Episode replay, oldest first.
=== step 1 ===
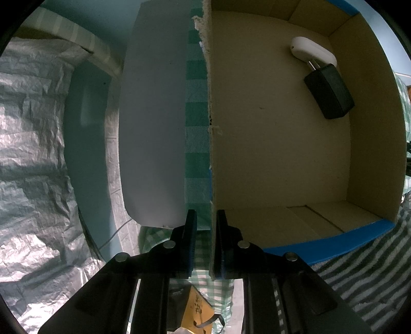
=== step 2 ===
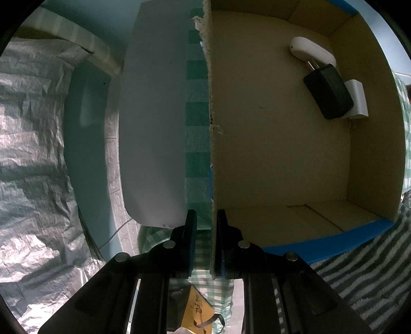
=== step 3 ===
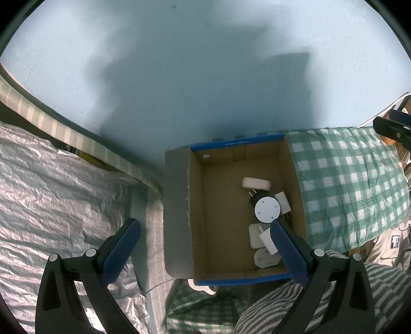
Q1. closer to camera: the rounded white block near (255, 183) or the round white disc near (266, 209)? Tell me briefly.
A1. The round white disc is in front.

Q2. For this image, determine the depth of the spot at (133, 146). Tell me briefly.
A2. It's roughly 475 mm from the lens.

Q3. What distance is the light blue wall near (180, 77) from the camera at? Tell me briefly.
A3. That's 262 mm.

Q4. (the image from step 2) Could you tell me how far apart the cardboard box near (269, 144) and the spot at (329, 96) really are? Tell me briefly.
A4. ~102 mm

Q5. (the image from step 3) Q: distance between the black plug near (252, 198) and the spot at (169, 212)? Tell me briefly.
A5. Looks like 232 mm.

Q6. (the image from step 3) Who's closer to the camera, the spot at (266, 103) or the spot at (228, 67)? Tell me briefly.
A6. The spot at (228, 67) is closer to the camera.

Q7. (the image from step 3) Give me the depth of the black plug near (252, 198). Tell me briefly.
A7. Depth: 355 mm.

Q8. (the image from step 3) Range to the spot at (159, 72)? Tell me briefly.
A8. It's about 245 mm away.

